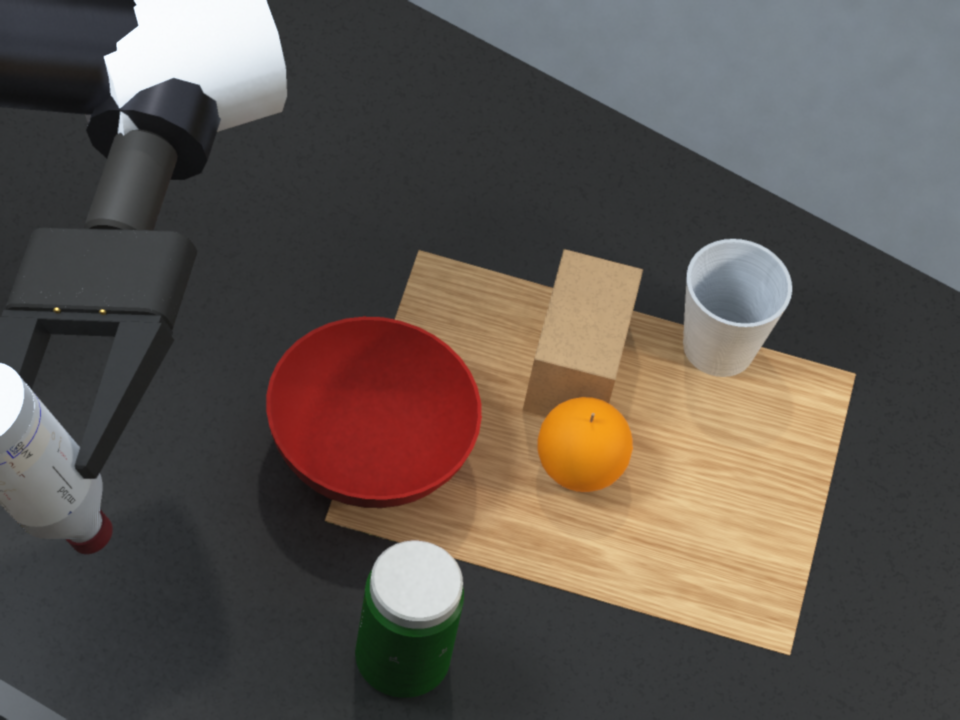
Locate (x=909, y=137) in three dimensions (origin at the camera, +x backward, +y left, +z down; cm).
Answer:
(-361.2, -52.2, -27.0)

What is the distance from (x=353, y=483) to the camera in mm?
2272

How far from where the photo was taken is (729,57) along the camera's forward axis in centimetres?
365.0

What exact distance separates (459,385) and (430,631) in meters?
0.25

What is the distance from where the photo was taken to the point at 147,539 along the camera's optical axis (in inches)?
87.90

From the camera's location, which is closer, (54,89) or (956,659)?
(54,89)

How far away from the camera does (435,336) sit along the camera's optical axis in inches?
90.02

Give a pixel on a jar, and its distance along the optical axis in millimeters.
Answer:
(409, 619), 2085 millimeters

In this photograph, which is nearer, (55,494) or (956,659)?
(55,494)

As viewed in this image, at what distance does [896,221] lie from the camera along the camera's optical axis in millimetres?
3539

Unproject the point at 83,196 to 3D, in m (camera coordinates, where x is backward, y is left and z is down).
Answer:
(-2.399, 0.320, -0.132)

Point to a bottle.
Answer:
[45,473]

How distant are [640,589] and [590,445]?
11.6 cm

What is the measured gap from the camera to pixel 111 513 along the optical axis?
224.2cm

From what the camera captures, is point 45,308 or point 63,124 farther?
point 63,124

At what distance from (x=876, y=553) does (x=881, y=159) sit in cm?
136.1

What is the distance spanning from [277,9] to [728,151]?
1143 millimetres

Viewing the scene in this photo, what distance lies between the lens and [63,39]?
195.0cm

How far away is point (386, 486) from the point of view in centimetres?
227.3
